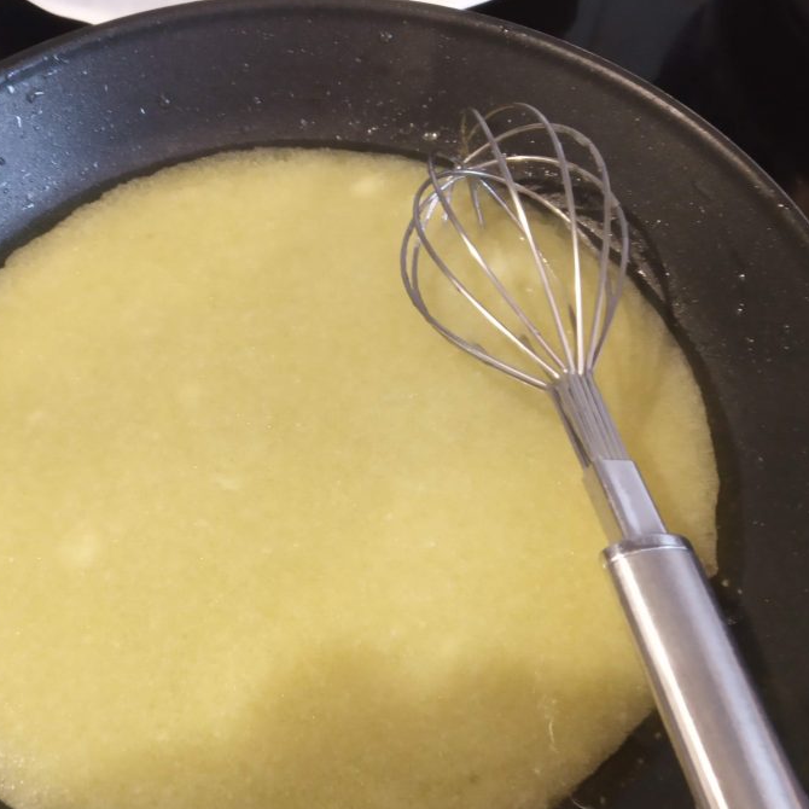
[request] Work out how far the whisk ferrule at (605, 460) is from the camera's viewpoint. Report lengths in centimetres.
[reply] 30.9 centimetres
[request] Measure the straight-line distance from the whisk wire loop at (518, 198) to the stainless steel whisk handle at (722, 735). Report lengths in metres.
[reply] 0.162 metres
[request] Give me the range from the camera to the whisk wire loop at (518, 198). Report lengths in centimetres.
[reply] 36.3 centimetres
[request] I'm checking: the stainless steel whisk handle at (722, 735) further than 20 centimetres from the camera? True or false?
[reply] true
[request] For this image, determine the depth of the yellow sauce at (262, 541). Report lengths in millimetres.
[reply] 350 millimetres
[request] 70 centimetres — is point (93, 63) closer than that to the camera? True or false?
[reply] true
